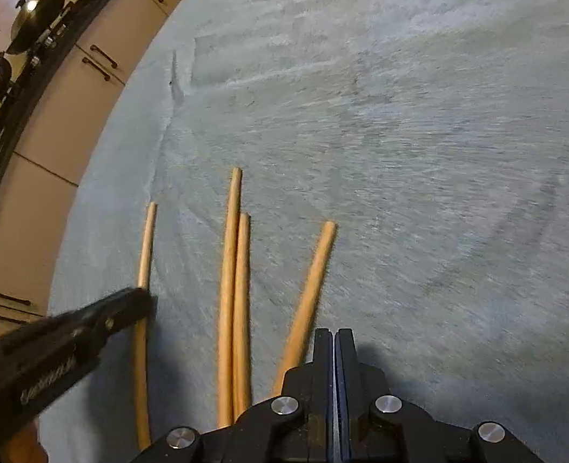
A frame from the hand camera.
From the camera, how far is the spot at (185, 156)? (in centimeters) 23.5 centimeters, roughly.
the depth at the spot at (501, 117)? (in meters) About 0.137 meters from the camera.
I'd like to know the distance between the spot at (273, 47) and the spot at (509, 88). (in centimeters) About 18.0 centimeters.
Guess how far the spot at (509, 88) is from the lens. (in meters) It's about 0.139 meters away.
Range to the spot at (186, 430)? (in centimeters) Looks like 6.6 centimeters.
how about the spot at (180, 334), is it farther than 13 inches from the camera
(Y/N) N
